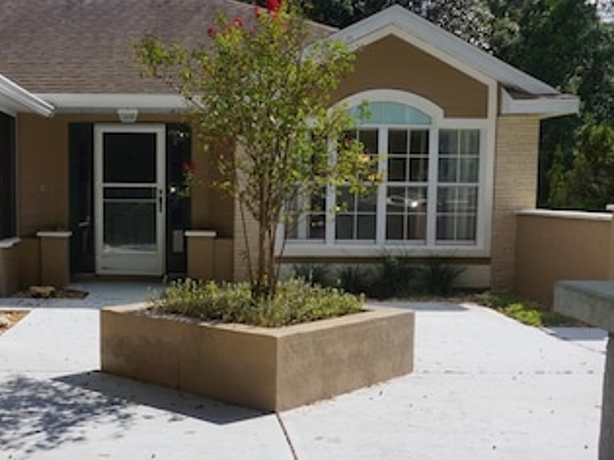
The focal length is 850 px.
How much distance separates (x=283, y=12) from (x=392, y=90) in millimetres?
6163

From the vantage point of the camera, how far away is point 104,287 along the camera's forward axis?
12960 millimetres

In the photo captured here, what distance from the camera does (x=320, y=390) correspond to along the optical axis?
653 centimetres

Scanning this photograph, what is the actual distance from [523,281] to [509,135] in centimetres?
226

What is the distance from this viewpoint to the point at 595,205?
22458 mm

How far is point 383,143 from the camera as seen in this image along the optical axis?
13.3m

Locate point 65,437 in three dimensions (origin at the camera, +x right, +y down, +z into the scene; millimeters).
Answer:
(-1571, 1352, 5348)

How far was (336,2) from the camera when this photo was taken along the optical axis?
30.9 metres

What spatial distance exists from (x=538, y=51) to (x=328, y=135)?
2389 cm

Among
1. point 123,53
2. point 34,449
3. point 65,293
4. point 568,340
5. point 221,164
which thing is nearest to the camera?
point 34,449

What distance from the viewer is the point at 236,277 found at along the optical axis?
1312 centimetres

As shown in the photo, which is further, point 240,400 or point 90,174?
point 90,174

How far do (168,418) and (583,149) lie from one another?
768 inches

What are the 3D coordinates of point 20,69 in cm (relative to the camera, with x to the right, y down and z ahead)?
(-475, -268, 1380)

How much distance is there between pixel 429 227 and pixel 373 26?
3176 mm

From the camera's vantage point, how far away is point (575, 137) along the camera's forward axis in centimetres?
2896

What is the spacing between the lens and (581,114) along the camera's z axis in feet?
98.4

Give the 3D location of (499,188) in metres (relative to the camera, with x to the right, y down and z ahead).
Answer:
(2.96, -0.64, 13.70)

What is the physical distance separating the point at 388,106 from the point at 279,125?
6356 millimetres

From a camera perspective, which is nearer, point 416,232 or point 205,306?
point 205,306

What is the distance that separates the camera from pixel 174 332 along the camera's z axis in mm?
6694

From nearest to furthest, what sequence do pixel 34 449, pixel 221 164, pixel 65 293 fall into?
pixel 34 449, pixel 221 164, pixel 65 293

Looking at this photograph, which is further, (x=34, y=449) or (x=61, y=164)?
(x=61, y=164)
